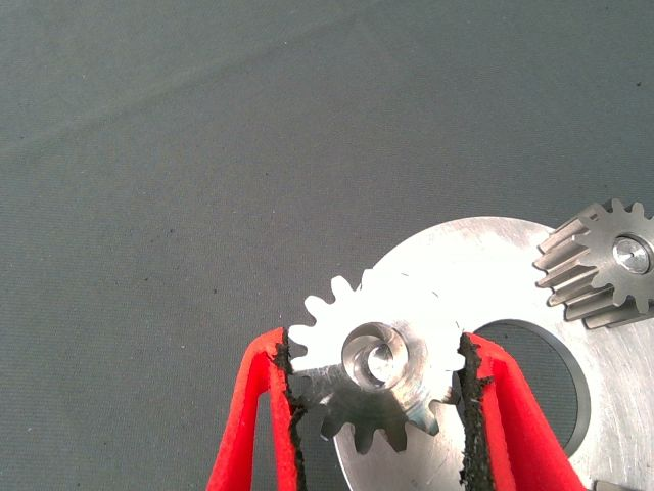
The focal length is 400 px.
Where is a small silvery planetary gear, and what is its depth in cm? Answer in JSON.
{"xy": [596, 260], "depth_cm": 12.7}
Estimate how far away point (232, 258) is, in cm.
15.8
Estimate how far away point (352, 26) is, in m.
0.208
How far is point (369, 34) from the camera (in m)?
0.206
